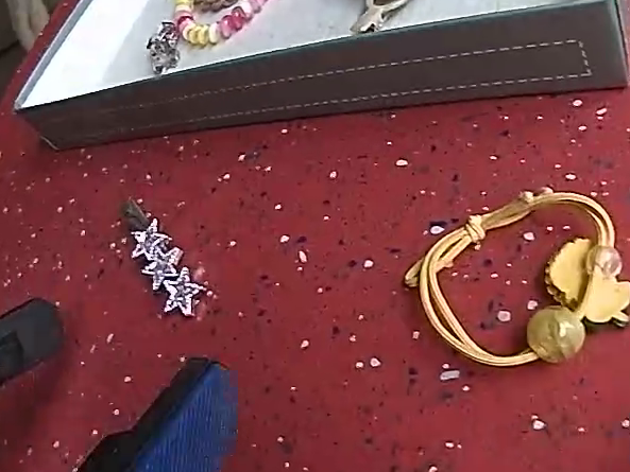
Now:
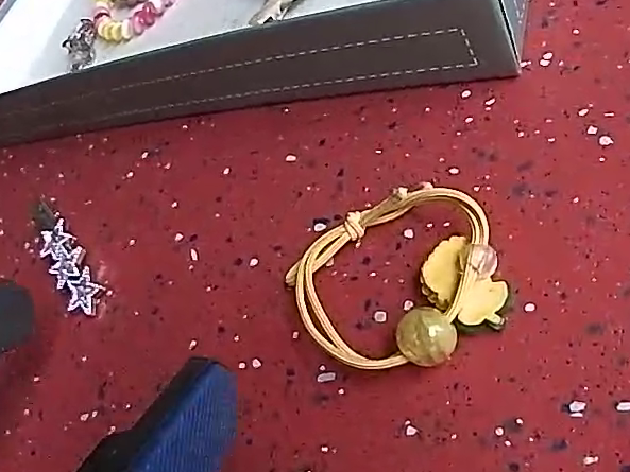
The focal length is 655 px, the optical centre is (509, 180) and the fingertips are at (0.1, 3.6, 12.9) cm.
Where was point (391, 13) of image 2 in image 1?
[506, 24]
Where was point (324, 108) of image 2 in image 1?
[433, 115]
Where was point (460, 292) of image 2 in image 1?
[588, 292]
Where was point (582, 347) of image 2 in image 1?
out of view
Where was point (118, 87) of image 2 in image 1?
[210, 91]
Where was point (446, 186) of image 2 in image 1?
[569, 191]
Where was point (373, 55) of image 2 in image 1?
[485, 64]
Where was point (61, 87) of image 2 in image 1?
[146, 89]
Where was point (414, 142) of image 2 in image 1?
[530, 149]
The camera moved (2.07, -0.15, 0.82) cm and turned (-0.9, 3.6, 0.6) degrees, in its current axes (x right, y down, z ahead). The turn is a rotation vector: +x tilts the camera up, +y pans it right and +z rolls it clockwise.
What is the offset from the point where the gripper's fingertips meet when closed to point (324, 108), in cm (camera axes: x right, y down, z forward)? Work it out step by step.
In image 1: (433, 115)
Lens distortion: too large to triangulate
Estimated depth ~ 20.3 cm
Right of the camera ~ -5.9 cm
Down from the camera ~ -2.3 cm
From the fingertips = (right, down, depth) - fingertips = (-5.9, -2.3, 20.3) - (0.1, 3.6, 12.9) = (-6.0, -5.9, 7.4) cm
If I closed now, would that point be between the fingertips? no
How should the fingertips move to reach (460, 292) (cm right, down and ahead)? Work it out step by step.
In image 1: (588, 292)
Lens distortion: small
With the camera's turn undone = (588, 292) rotated by (0.9, -3.6, -0.6) degrees = (547, 280)
Disparity in x = 547 - 460 = 87 px
Pixels from centre = 547 - 509 = 38 px
Depth = (focal length * move right - pixels from centre * move ahead) / disparity = (655 * 2.07 - 38 * 0.82) / 87 = (1355.85 - 31.16) / 87 = 1324.69 / 87 = 15.2 cm
Right of the camera = (x - centre x) * depth / focal length = (460 - 509) * 15.2 / 655 = -1.1 cm
Down from the camera = (y - centre y) * depth / focal length = (292 - 180) * 15.2 / 655 = 2.6 cm
From the fingertips = (right, down, depth) - fingertips = (-1.1, 2.6, 15.2) - (0.1, 3.6, 12.9) = (-1.2, -1.0, 2.3) cm
If I closed now, would that point be between the fingertips? no
